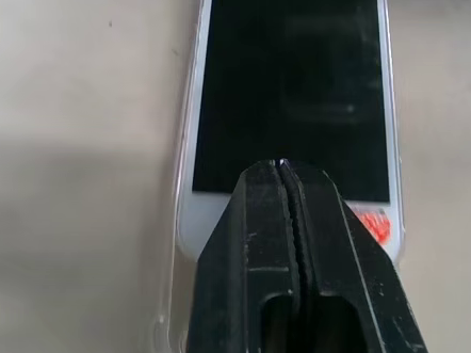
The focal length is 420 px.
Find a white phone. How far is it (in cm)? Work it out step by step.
Location: (290, 82)
Edge pixels: (189, 82), (391, 82)
Span in pixels = 391 − 189 = 202 px
Real span ≈ 5.4 cm
Depth = focal length × real span / span in pixels = 420 × 5.4 / 202 = 11.2 cm
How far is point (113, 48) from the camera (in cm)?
11.7
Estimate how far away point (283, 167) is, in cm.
9.5
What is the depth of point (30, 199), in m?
0.104
